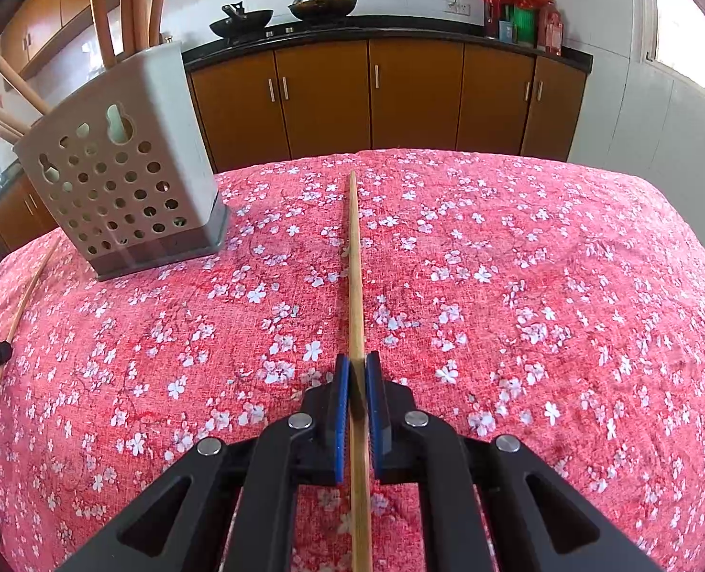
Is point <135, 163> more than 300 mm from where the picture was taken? no
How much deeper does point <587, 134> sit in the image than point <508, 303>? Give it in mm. ~888 mm
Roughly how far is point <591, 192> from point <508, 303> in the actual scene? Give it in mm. ~227 mm
